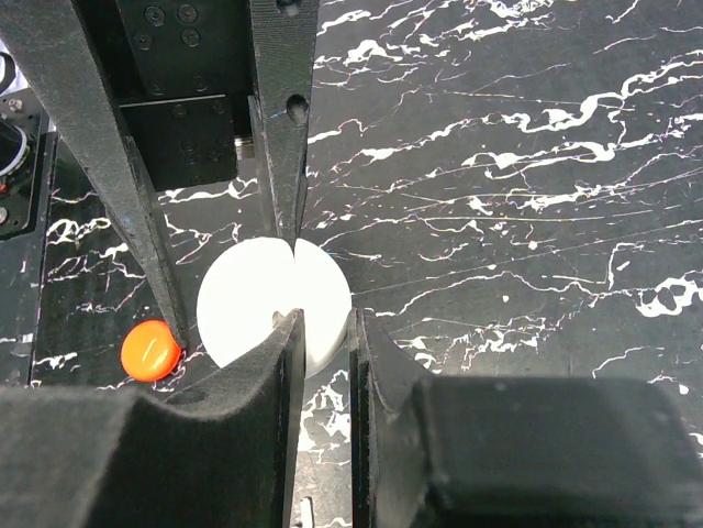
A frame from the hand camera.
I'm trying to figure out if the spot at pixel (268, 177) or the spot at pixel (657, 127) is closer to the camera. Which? That's the spot at pixel (268, 177).
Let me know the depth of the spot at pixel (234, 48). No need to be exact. It's roughly 0.15 m from the lens.
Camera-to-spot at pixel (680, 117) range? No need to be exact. 0.35 m from the camera.
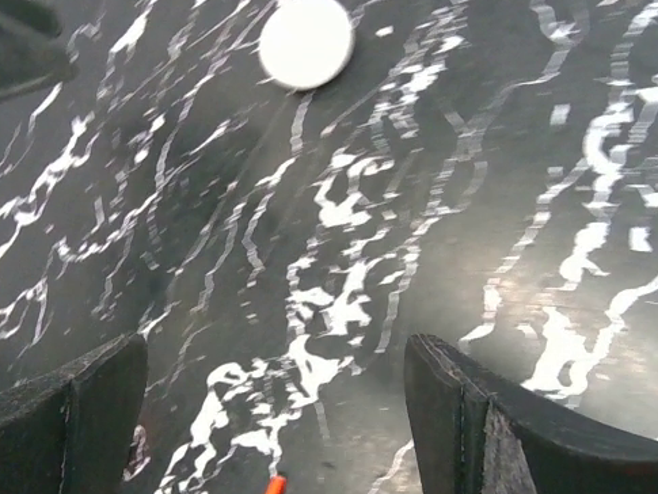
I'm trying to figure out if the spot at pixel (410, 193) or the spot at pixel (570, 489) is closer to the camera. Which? That's the spot at pixel (570, 489).
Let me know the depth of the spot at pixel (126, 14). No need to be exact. It's roughly 0.36 m from the lens.
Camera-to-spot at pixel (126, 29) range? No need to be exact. 0.35 m from the camera.
